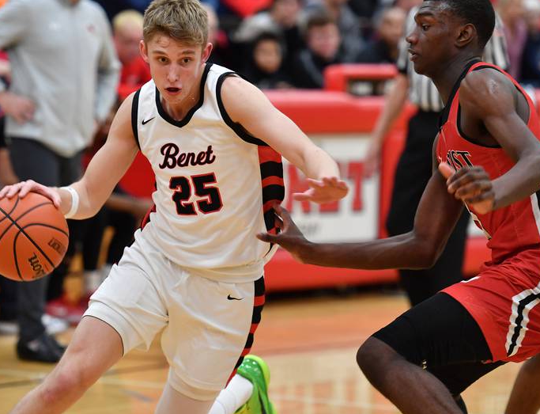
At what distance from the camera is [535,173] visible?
6539 millimetres

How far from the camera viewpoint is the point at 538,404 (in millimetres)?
8964

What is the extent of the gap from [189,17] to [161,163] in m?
0.72

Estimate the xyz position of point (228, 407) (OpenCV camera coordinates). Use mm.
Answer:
(-188, 898, 9333)

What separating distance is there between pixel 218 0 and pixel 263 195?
16178 millimetres

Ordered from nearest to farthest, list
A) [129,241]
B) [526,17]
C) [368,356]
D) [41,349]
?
[368,356] < [41,349] < [129,241] < [526,17]

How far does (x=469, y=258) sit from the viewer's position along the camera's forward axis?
65.2 ft

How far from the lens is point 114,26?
1870 cm

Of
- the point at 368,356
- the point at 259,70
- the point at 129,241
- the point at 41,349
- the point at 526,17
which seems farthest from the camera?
the point at 526,17

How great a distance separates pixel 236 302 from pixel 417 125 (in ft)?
14.5

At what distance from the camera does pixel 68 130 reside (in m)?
14.2

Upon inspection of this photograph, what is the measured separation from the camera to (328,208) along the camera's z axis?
60.3 feet

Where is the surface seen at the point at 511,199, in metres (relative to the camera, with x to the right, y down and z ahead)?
(0.75, -0.02, 6.45)

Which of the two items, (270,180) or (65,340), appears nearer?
(270,180)

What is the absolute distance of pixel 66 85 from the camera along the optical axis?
46.6ft

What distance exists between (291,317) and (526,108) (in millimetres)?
10413

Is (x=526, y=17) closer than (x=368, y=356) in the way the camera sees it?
No

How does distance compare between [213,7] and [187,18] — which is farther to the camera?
[213,7]

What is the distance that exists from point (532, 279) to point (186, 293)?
1.51 m

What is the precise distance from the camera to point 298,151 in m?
7.60

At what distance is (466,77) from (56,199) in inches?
72.9

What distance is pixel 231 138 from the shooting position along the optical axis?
317 inches

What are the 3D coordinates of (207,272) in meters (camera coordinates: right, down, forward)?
(-0.25, 0.26, 8.18)
